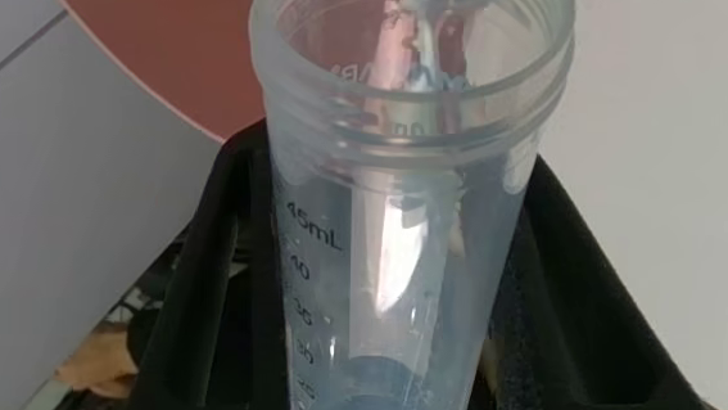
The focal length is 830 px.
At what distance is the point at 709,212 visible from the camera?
0.906 feet

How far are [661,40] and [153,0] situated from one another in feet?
0.502

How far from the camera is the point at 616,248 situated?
318 mm

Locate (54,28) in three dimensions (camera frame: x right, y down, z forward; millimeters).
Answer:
(-154, -87, 400)

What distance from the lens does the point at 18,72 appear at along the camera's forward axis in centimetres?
39.3

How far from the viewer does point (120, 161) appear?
1.770ft

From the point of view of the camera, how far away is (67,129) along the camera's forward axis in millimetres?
463

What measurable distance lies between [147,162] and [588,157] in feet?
1.213

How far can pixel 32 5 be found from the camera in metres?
0.376

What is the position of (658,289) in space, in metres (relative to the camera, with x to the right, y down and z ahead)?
(0.110, 0.032, 0.321)

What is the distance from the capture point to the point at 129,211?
592 mm

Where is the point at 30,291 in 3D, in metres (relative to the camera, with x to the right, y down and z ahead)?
(-0.219, 0.056, 0.530)

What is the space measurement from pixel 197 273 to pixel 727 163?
0.677ft

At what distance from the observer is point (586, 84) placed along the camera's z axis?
0.266 m

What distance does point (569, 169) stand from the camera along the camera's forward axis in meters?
0.301
